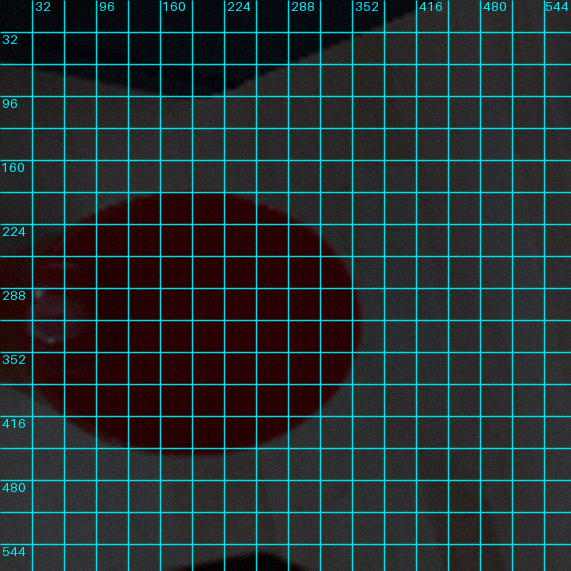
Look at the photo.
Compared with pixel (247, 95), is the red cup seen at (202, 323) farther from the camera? No
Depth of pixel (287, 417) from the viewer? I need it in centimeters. From the lens, pixel (287, 417) is about 17.1 centimeters away.
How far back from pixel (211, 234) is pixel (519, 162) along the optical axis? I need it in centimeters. In this image, pixel (519, 162) is behind pixel (211, 234) by roughly 17.9 centimeters.
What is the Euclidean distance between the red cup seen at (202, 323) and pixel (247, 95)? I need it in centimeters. The real-world distance between the red cup seen at (202, 323) and pixel (247, 95) is approximately 12.5 centimeters.
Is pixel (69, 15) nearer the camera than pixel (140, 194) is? Yes
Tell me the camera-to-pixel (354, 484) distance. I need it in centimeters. Along the camera's viewing axis, pixel (354, 484) is 28.9 centimeters out.
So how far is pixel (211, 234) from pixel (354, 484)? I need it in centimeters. Measured point to point, pixel (211, 234) and pixel (354, 484) are 16.4 centimeters apart.
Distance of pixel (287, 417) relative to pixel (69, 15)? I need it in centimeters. A string stretched from pixel (69, 15) to pixel (287, 417) would measure 14.3 centimeters.
